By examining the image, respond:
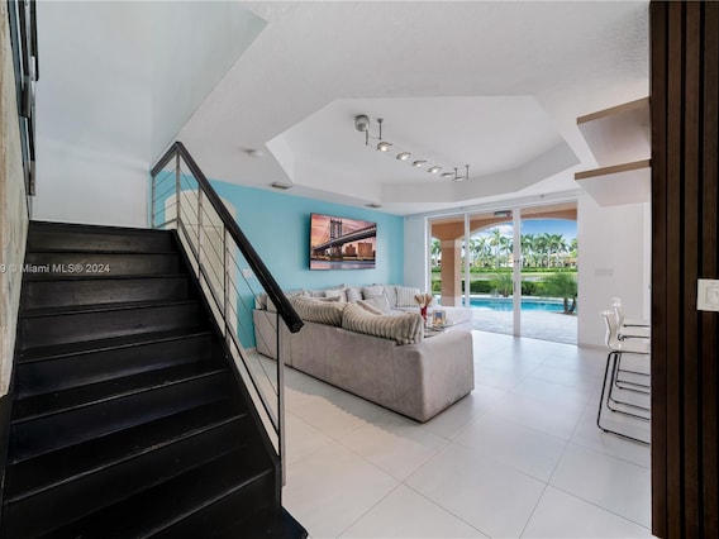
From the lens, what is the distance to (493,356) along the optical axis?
4354 mm

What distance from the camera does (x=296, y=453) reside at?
2.09 meters

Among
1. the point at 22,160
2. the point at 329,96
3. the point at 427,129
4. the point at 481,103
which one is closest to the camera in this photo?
the point at 22,160

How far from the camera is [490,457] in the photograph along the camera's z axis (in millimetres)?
2040

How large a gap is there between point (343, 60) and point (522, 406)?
303 cm

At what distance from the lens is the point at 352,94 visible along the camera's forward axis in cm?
223

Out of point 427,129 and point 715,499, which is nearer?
point 715,499

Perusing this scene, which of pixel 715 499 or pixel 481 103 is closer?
pixel 715 499

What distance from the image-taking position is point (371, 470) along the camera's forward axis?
1.91 m

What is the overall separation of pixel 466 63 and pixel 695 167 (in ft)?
4.03

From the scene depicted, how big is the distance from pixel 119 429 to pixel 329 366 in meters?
1.99

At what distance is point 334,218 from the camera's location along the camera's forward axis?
18.9 feet

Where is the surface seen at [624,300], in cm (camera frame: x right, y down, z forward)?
(374, 44, 447)

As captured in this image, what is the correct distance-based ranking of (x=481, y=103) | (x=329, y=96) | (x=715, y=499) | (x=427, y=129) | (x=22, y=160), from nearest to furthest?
1. (x=715, y=499)
2. (x=22, y=160)
3. (x=329, y=96)
4. (x=481, y=103)
5. (x=427, y=129)

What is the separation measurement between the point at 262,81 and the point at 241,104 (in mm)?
380

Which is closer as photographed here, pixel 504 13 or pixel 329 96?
pixel 504 13

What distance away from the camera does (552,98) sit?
7.36 ft

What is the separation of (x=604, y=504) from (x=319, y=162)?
465 cm

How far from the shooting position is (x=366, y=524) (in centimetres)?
151

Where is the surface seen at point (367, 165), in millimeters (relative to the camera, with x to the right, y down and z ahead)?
(122, -1657, 4938)

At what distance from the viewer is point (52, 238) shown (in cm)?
217

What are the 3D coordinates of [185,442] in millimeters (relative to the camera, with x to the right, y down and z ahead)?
(-834, 826, 1465)

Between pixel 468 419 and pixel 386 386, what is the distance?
0.70 meters
